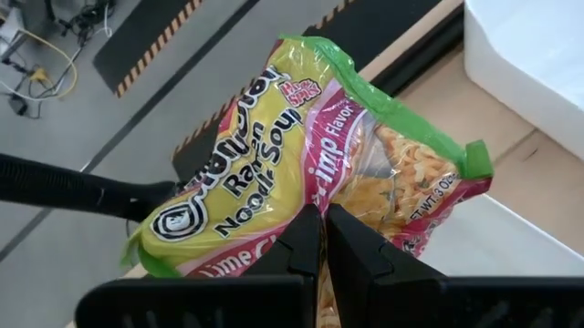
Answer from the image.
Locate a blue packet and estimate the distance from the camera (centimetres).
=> I'd need a view that shows the blue packet, and this one doesn't.
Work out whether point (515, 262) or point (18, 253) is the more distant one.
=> I think point (18, 253).
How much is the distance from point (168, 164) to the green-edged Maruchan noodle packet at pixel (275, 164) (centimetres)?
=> 148.1 cm
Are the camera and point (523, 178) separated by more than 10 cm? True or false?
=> true
